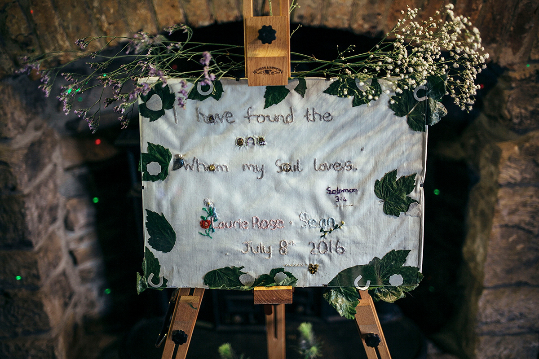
In the real world, the longest dimension of the white fabric sign @ (276, 181) is about 490 mm.
From the viewpoint of this photo, the white fabric sign @ (276, 181) is 836 mm away.
